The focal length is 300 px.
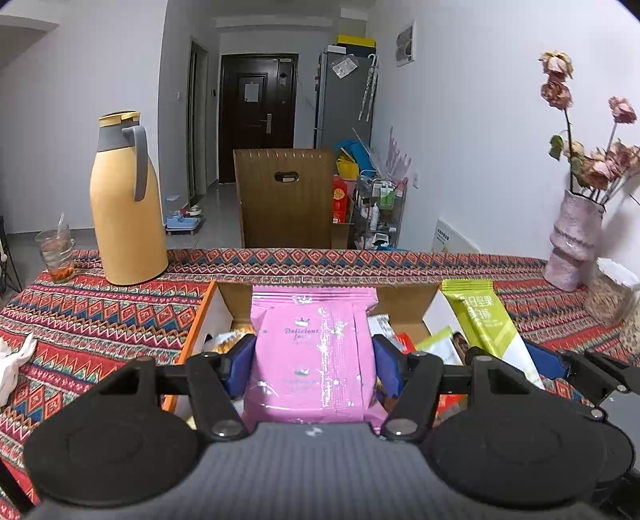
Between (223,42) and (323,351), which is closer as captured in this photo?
(323,351)

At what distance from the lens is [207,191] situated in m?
3.998

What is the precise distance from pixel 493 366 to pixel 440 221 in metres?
1.580

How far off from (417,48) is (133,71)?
235.0cm

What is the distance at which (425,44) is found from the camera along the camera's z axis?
4.772 ft

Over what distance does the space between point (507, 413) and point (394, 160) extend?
7.856 ft

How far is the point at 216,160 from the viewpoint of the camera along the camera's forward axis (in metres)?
4.356

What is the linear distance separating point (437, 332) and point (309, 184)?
2.945 feet

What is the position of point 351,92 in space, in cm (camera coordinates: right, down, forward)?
(36.4, -174.4, 260.5)

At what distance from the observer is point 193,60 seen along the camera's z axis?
8.930 feet

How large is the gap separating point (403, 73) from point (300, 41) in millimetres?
2757

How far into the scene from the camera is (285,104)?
13.679 feet

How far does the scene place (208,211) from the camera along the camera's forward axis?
327.9cm

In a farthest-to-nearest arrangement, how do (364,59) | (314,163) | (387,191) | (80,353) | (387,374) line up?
1. (364,59)
2. (387,191)
3. (314,163)
4. (80,353)
5. (387,374)

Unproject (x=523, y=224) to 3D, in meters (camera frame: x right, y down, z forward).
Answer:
(0.761, -0.158, 0.897)

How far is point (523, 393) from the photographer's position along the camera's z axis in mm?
72

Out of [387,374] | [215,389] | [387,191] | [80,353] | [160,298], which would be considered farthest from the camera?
[387,191]

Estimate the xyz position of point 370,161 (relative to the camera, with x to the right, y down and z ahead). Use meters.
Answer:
(0.500, -0.954, 2.563)

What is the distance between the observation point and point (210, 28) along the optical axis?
295.1cm

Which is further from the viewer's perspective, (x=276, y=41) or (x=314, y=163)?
(x=276, y=41)

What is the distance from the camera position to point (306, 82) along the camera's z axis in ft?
13.058

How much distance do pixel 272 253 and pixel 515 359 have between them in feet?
1.718

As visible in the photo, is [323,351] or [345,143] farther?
[345,143]
